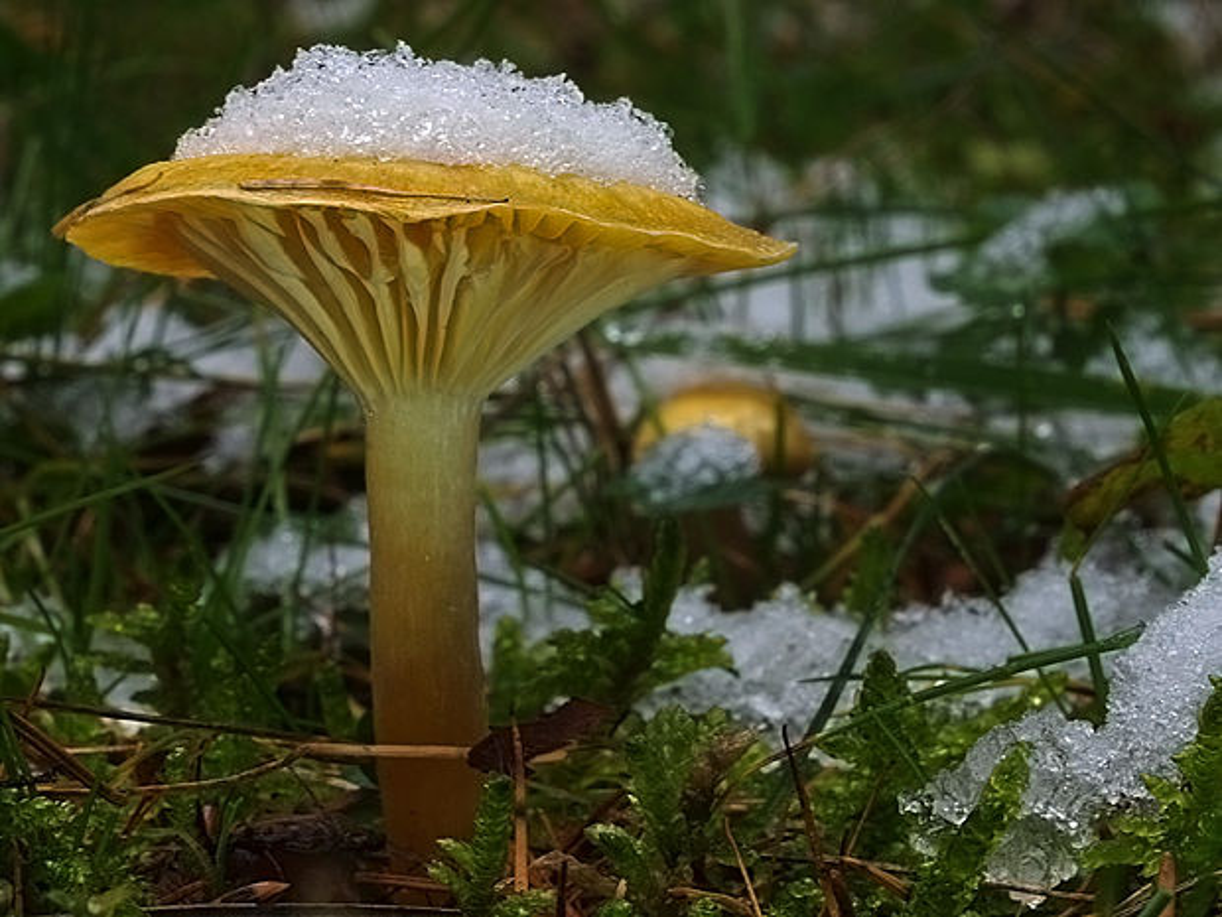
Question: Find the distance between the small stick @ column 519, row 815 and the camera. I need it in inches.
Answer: 6.0 inches

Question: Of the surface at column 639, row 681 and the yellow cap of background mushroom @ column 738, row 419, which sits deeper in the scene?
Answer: the yellow cap of background mushroom @ column 738, row 419

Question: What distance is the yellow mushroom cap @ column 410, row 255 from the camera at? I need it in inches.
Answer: 5.9 inches

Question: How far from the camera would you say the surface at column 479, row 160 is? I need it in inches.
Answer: 5.7 inches

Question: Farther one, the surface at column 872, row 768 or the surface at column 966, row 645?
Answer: the surface at column 966, row 645

